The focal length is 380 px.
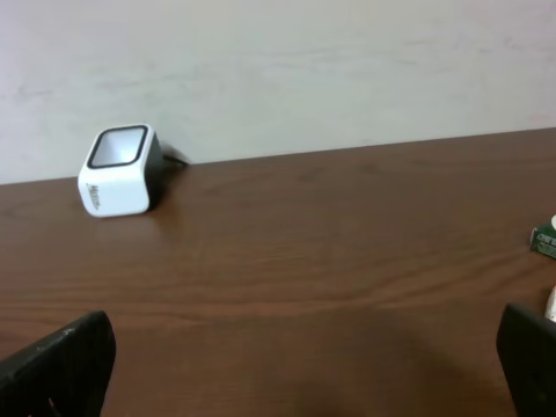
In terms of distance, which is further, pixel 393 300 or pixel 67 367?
pixel 393 300

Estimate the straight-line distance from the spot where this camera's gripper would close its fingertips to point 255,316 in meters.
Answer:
0.237

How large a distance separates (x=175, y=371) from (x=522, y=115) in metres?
0.609

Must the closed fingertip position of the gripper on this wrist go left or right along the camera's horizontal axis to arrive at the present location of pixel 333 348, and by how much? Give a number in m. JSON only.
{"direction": "right", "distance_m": 0.037}

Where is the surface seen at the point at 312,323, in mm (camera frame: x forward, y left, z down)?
(308, -29, 95)

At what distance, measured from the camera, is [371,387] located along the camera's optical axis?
9.98 inches

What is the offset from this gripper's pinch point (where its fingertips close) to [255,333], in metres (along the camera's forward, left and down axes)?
(0.214, 0.023, 0.067)

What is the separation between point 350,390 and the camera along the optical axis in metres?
0.254

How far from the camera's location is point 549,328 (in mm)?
75

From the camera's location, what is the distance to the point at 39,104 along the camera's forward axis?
0.577 meters

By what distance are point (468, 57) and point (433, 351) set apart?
448 mm

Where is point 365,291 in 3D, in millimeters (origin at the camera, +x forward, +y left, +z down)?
(330, -78, 73)

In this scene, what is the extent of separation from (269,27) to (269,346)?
41.9 centimetres

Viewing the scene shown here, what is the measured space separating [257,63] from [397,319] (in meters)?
0.401

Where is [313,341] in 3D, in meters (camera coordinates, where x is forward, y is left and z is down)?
(0.293, -0.028, 0.104)

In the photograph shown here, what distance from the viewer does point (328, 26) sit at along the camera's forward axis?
1.678 ft

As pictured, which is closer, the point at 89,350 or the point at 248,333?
the point at 89,350

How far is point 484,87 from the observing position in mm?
550

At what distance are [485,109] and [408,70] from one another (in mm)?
145

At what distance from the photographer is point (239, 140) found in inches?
23.57

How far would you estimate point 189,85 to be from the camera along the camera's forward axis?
55.6cm

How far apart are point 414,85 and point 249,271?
38.2cm

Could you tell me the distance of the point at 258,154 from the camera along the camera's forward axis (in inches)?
24.05

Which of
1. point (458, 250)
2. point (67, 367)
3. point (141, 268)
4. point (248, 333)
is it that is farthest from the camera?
point (141, 268)

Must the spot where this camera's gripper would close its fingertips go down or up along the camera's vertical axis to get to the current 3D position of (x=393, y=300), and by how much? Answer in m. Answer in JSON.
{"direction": "down", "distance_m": 0.044}

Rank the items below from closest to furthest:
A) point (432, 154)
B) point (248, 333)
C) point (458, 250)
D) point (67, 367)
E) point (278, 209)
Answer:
point (67, 367) → point (248, 333) → point (458, 250) → point (278, 209) → point (432, 154)

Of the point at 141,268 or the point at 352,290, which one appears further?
the point at 141,268
